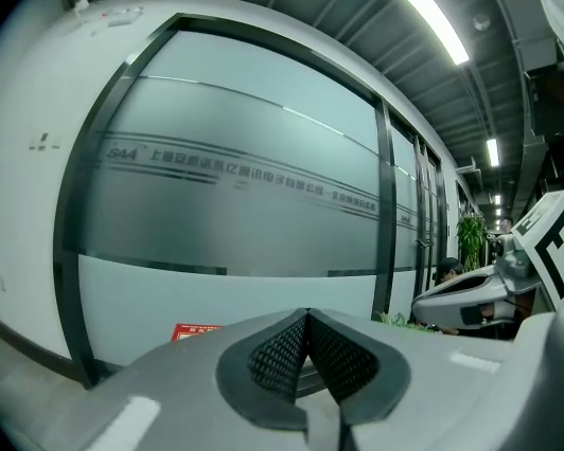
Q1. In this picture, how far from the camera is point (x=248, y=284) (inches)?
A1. 31.5 in

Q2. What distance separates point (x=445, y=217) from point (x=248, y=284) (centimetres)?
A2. 280.3 cm

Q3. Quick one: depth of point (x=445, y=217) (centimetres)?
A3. 167.7 cm

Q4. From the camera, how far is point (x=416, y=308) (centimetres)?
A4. 11.8 cm

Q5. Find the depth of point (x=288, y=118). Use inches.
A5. 37.0 in

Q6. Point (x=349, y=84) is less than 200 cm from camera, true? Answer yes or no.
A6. yes

